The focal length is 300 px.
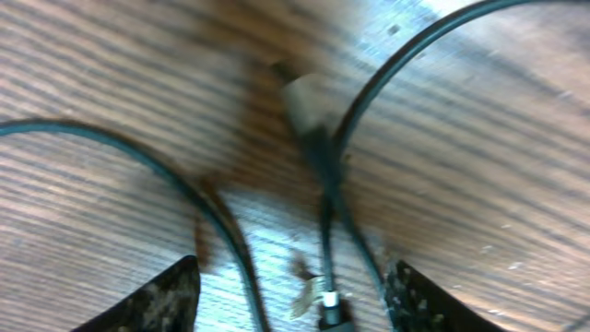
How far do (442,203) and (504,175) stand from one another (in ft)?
0.07

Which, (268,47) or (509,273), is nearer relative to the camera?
(268,47)

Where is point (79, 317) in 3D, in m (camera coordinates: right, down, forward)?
(-0.079, 0.055, 0.108)

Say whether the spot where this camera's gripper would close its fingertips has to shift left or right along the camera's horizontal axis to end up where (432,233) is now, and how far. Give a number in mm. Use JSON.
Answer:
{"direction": "right", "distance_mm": 45}

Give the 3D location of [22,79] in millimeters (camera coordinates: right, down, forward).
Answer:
(-74, -24, 81)

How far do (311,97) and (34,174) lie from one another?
86 mm

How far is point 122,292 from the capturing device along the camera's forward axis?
0.10 meters

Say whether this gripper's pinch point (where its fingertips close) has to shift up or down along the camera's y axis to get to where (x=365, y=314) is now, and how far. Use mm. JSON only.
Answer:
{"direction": "down", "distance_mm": 19}

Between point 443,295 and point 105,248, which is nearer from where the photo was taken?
point 443,295

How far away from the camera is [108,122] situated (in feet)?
0.28

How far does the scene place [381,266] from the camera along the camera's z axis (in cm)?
10.0

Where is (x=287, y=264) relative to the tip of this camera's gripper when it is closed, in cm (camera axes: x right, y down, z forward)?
(-0.2, -0.1, 0.5)

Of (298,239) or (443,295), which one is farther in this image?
(298,239)

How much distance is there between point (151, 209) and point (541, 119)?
0.389ft

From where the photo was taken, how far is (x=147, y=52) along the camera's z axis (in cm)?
7.9

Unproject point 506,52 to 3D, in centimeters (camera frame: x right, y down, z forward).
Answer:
(5.6, -3.0, 7.8)

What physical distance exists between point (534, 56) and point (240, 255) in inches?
4.04

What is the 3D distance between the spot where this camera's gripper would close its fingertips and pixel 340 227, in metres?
0.02

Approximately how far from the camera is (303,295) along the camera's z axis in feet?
0.34

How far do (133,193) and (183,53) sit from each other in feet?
0.15

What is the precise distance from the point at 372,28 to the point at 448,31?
0.064 feet

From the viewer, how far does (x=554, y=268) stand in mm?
101

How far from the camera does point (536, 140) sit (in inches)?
3.40

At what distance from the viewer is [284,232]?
0.10m

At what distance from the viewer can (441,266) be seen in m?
0.10
